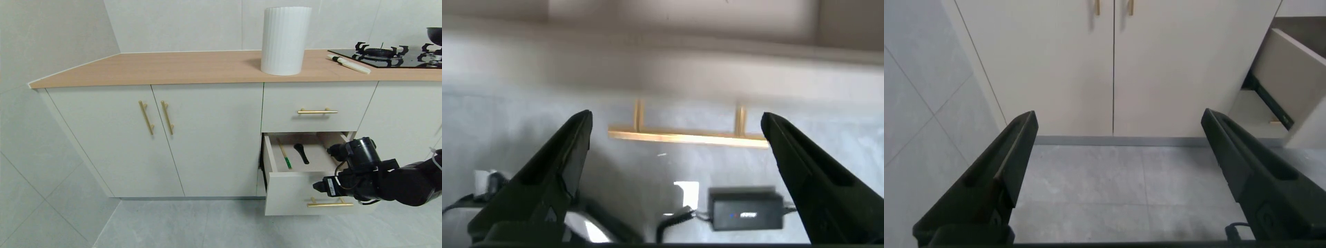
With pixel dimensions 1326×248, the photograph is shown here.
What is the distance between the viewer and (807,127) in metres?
0.70
